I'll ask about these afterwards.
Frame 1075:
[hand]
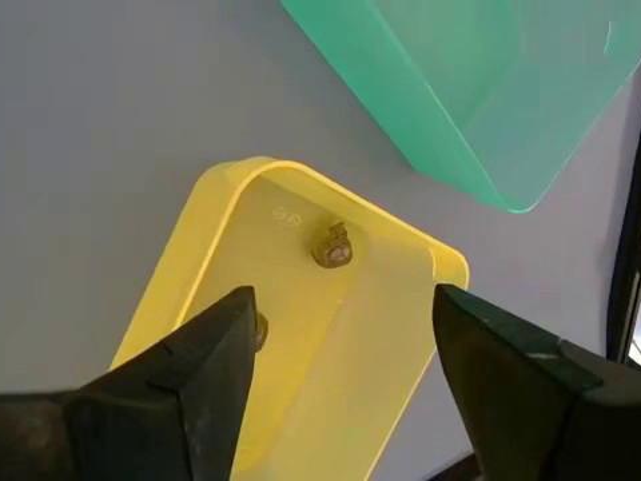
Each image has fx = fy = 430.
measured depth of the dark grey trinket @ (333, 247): 22.4 centimeters.
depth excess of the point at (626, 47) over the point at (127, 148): 5.4 centimeters.
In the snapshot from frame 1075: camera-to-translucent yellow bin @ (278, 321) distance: 23.7 centimeters.
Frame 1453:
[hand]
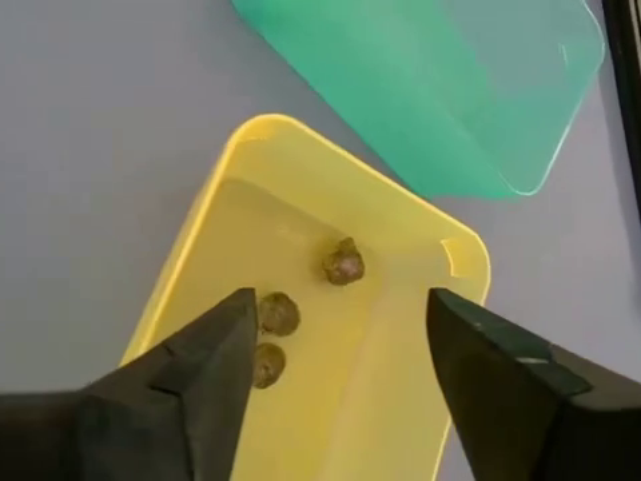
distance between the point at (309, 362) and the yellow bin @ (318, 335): 1.5 centimeters.
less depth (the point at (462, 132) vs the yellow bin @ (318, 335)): The point at (462, 132).
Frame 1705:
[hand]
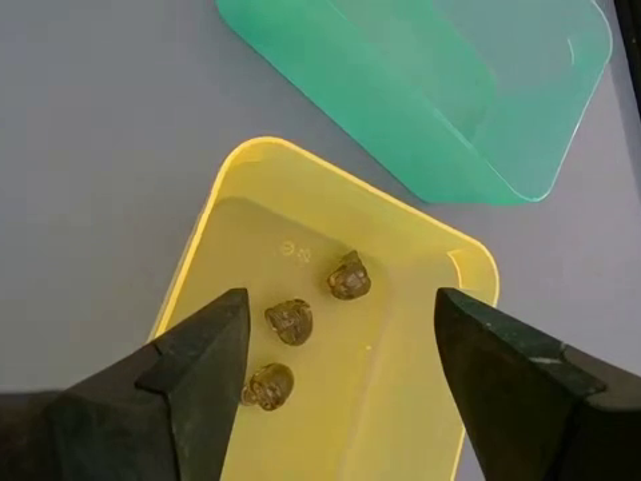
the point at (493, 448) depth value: 8.2 centimeters.
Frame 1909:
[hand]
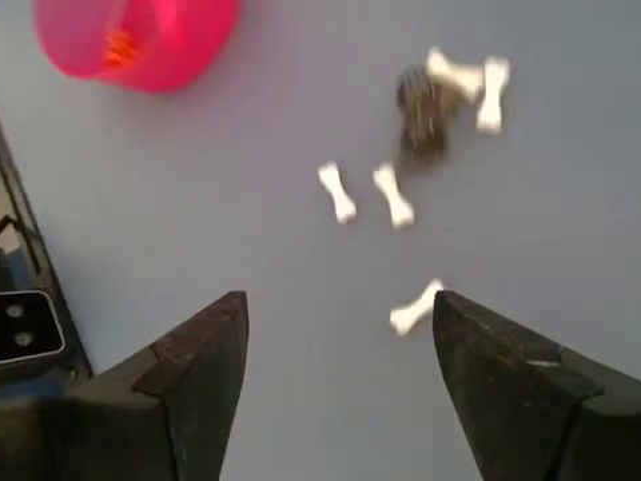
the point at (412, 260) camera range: 18.1 centimeters.
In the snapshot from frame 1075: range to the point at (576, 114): 22.7 centimeters.
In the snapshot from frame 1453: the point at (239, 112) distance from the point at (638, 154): 34.7 centimeters.
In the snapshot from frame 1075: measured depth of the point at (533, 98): 24.8 centimeters.
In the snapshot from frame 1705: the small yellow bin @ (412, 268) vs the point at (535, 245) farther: The point at (535, 245).
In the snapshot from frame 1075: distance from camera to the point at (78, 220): 17.5 centimeters.
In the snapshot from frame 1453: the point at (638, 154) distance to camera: 37.3 centimeters.
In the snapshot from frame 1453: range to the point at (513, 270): 29.7 centimeters.
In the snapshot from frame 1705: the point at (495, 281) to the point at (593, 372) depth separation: 11.6 centimeters.
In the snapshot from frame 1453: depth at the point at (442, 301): 10.0 centimeters.
